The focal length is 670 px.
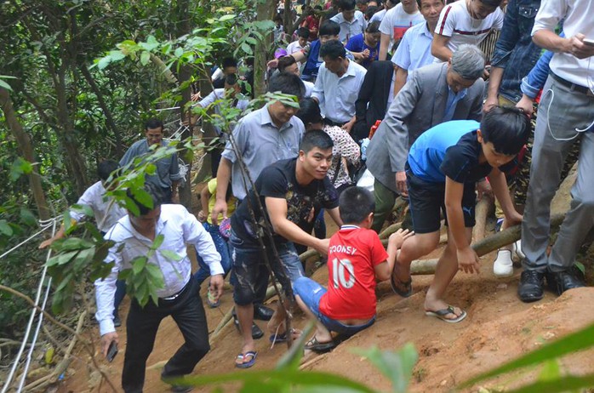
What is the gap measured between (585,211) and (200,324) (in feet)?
8.90

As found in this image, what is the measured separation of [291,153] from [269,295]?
1492 mm

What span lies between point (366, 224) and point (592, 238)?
5.26ft

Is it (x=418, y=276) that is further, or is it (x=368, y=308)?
(x=418, y=276)

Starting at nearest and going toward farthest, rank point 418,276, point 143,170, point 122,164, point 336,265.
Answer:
1. point 143,170
2. point 336,265
3. point 418,276
4. point 122,164

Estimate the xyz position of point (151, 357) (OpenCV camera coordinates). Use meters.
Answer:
(-1.39, 1.55, 6.45)

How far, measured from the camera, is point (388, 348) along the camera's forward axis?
4141 mm

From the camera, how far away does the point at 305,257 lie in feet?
21.0

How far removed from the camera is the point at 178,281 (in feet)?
15.4

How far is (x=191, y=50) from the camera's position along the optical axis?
3.92m

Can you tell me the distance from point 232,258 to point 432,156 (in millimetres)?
1843

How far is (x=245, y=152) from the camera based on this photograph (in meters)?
5.55

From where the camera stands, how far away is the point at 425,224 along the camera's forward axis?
429 centimetres

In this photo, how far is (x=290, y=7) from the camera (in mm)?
11852

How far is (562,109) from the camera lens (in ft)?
12.5

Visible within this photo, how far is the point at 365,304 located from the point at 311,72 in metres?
5.29

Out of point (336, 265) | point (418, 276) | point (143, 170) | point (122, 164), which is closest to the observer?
point (143, 170)

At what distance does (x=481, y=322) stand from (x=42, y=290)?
5.08 metres

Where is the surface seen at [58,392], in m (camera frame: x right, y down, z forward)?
(-2.31, 1.90, 6.49)

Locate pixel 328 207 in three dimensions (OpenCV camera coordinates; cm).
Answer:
(23, 8, 500)

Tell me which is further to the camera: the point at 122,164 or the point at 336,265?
the point at 122,164

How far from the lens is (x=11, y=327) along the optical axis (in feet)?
24.5

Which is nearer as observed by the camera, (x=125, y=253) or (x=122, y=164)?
(x=125, y=253)
